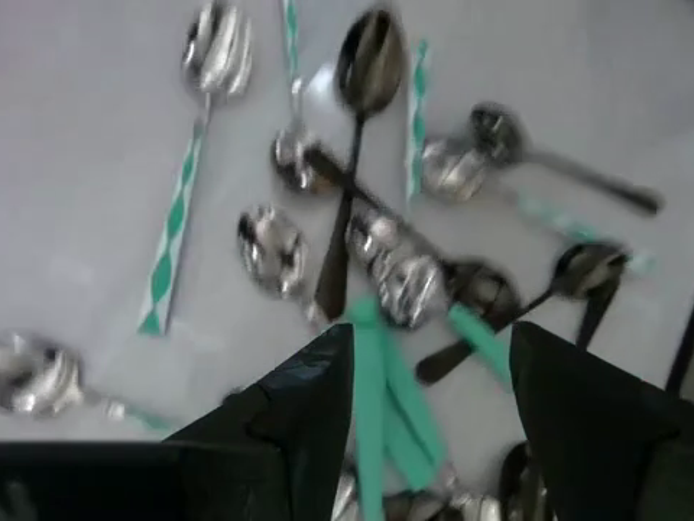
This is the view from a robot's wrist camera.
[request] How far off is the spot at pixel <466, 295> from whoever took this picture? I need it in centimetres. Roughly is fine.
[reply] 30 centimetres
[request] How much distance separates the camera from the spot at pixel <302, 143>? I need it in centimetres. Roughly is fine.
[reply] 29 centimetres
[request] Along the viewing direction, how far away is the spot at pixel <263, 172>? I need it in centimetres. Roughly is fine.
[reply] 30 centimetres
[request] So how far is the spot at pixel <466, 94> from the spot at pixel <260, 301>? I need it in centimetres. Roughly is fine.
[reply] 21 centimetres
